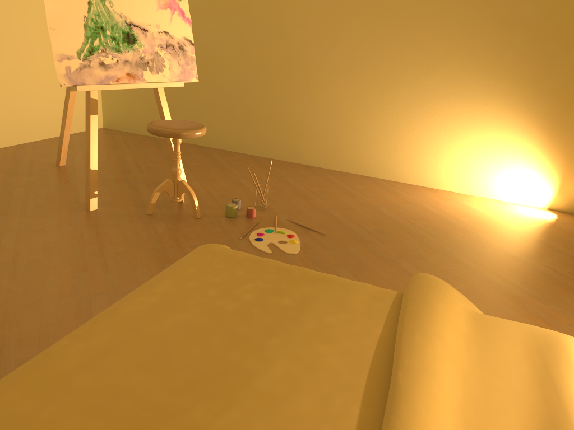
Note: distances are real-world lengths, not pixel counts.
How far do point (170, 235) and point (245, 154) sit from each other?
2036 mm

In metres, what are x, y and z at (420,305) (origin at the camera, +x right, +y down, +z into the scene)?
(0.35, 0.24, 1.31)

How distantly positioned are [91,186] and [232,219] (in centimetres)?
88

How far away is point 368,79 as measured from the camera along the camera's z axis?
4105 millimetres

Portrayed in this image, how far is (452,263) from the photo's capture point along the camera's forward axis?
277 centimetres

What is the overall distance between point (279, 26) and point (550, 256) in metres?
2.79

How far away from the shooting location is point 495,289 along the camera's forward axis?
8.26 ft

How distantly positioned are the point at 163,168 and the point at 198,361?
310 cm

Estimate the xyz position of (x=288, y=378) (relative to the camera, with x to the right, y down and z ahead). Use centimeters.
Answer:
(0, 36, 109)

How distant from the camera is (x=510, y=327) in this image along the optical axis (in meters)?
1.37

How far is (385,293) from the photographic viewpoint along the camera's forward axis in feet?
4.86

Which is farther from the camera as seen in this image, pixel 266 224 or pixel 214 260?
pixel 266 224

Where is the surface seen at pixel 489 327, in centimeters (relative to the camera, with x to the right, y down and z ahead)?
(55, 31, 136)

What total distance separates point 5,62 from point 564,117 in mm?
4400

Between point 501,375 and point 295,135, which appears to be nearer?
point 501,375

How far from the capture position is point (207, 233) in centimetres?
286

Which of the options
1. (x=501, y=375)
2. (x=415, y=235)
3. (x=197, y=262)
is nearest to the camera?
(x=501, y=375)

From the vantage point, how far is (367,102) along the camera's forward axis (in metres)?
4.17

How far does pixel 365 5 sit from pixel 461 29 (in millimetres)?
765

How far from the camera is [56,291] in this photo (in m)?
2.14

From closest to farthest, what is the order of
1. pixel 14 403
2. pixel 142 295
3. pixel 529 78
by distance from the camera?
pixel 14 403
pixel 142 295
pixel 529 78

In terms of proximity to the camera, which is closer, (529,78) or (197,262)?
(197,262)

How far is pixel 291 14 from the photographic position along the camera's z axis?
13.7 feet
